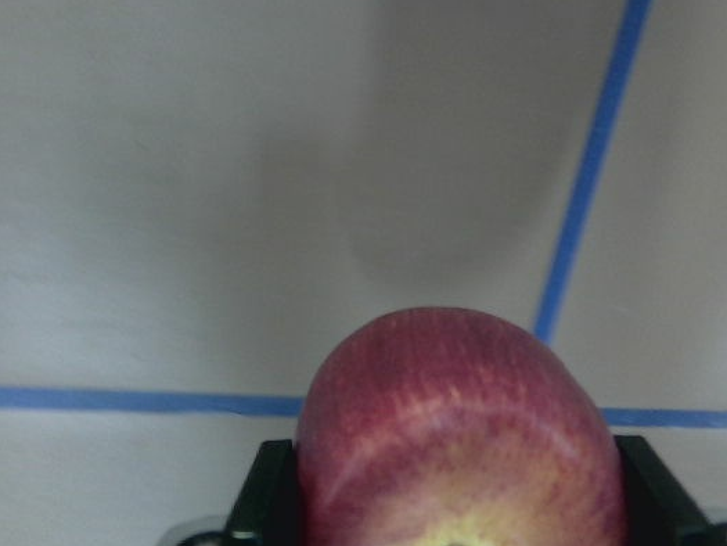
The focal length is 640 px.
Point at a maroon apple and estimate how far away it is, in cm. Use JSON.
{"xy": [453, 442], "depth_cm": 12.4}
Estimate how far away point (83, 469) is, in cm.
25.8
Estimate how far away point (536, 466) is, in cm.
12.4
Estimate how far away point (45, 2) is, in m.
0.202
